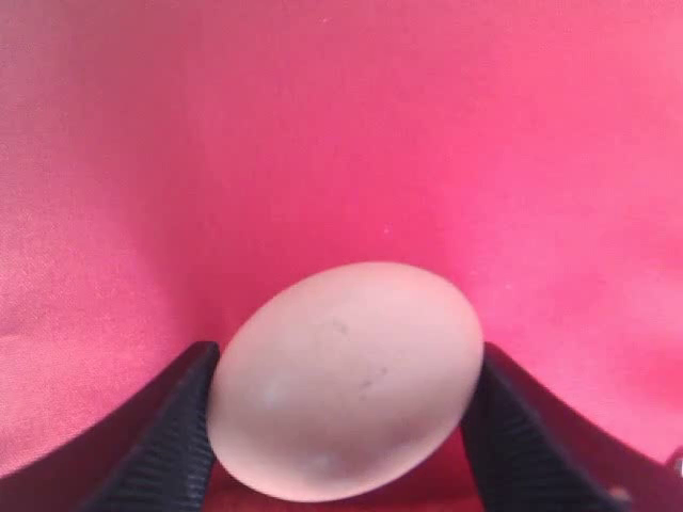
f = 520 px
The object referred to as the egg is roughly 57 mm long.
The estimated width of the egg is 40 mm.
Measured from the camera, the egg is 89 mm away.
